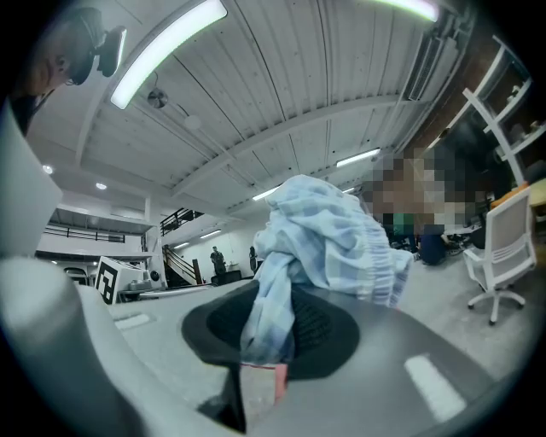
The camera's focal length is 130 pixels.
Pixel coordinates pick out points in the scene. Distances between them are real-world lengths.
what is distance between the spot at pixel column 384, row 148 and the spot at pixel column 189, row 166 Looks like 5.228 meters.
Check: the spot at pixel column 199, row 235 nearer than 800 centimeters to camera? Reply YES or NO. YES
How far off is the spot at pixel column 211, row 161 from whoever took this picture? Roughly 2.099 meters.
